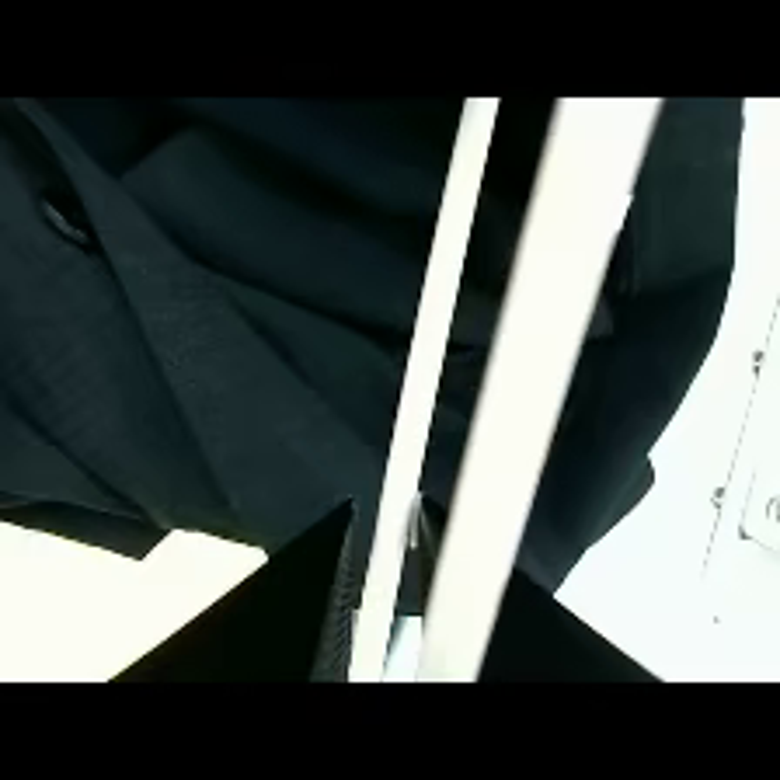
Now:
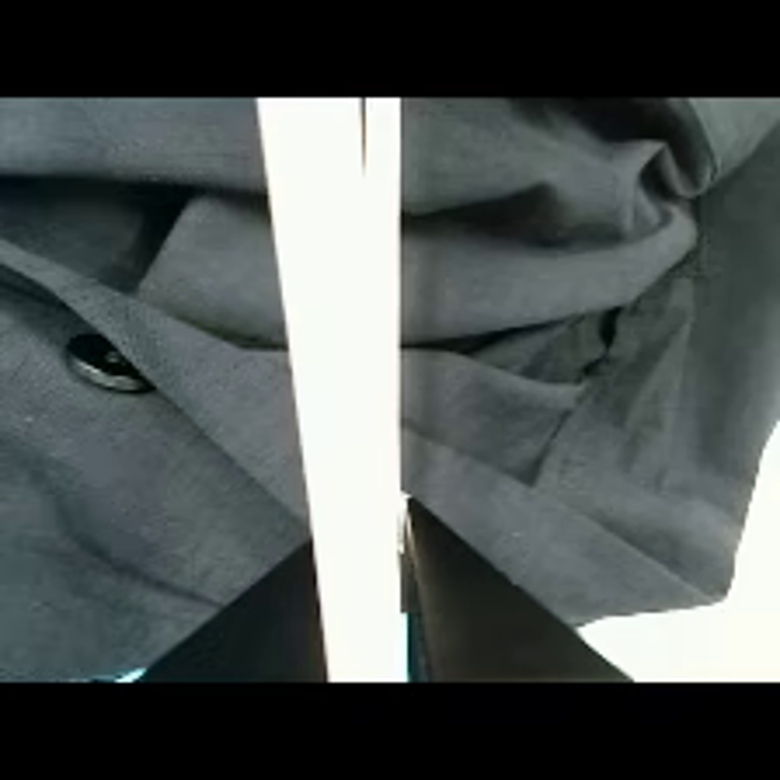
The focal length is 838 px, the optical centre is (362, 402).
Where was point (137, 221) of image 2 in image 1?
[141, 127]
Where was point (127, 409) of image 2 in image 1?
[71, 257]
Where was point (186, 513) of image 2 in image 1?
[86, 367]
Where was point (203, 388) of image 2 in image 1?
[142, 268]
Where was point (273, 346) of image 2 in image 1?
[213, 268]
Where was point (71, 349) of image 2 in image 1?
[45, 195]
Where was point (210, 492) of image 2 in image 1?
[113, 357]
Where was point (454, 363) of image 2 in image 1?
[357, 344]
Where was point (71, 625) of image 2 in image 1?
out of view
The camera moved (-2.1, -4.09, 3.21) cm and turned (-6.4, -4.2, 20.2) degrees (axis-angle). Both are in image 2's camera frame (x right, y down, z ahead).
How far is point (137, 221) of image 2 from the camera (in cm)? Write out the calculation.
Same point in image 1: (141, 127)
Lens distortion: small
Without the rotation = (141, 127) rotated by (6.4, 4.2, -20.2) degrees = (99, 114)
Parallax in y = 114 - 221 = -107 px
Pixels from centre = 114 - 402 = -288 px
Depth = (focal length × move down - pixels from centre × move ahead) / parallax = (838 × (-4.09) - (-288) × 3.21) / (-107) = (-3427.42 - (-924.48)) / (-107) = -2502.94 / (-107) = 23.4 cm
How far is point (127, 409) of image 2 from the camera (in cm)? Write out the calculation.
Same point in image 1: (71, 257)
Lens distortion: small
Without the rotation = (71, 257) rotated by (6.4, 4.2, -20.2) degrees = (85, 265)
Parallax in y = 265 - 409 = -144 px
Pixels from centre = 265 - 402 = -137 px
Depth = (focal length × move down - pixels from centre × move ahead) / parallax = (838 × (-4.09) - (-137) × 3.21) / (-144) = (-3427.42 - (-439.77)) / (-144) = -2987.65 / (-144) = 20.7 cm
